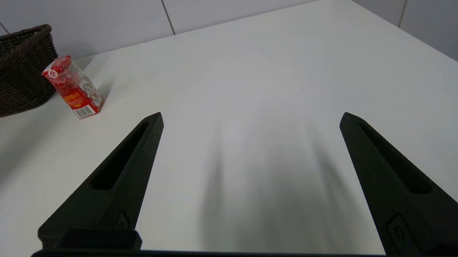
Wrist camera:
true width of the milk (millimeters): 48
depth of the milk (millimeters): 340
